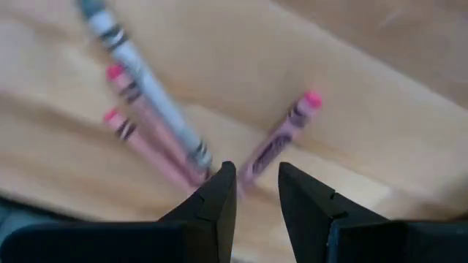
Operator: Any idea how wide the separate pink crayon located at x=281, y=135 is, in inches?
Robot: 0.4
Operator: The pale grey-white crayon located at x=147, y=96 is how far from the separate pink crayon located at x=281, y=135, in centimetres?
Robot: 6.4
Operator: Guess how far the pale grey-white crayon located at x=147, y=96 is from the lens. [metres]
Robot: 0.102
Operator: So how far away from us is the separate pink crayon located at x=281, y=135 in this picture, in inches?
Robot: 4.5
